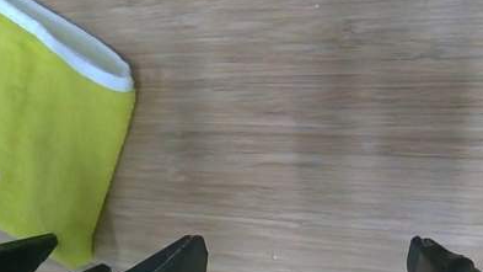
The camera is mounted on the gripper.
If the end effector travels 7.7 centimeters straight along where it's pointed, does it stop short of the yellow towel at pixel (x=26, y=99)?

Yes.

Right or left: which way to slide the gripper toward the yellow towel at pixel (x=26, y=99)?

left

